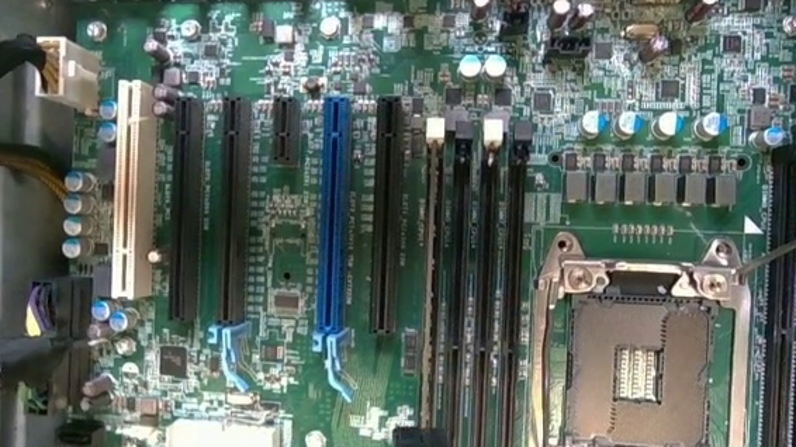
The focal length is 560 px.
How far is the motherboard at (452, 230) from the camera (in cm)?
21.6
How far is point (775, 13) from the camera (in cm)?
19.9
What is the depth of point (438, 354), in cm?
21.3
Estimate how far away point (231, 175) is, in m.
0.218
